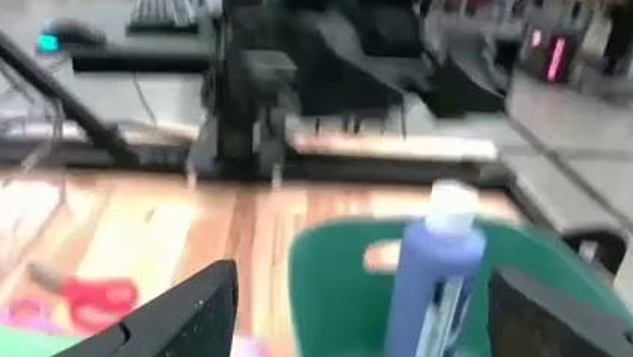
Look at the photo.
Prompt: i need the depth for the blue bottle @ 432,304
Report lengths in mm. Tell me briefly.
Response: Somewhere near 294mm.

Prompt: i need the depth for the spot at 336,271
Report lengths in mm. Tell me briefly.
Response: Somewhere near 352mm.

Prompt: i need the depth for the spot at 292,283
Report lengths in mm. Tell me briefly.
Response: Somewhere near 304mm.

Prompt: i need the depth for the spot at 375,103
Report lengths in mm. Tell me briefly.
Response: Somewhere near 255mm.

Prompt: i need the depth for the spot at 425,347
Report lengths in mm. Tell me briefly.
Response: Somewhere near 309mm.

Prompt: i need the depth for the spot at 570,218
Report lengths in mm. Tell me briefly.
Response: Somewhere near 2369mm.

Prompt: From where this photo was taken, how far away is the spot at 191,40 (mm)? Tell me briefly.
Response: Estimated at 1056mm.

